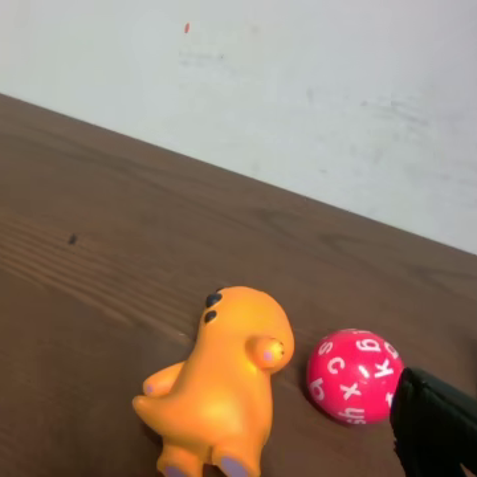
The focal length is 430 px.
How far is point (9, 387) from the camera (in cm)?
27.0
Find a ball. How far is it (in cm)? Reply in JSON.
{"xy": [357, 366], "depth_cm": 28.2}
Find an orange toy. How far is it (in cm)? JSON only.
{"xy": [207, 403], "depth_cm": 22.1}
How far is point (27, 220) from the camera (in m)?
0.42
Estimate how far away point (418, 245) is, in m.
0.56
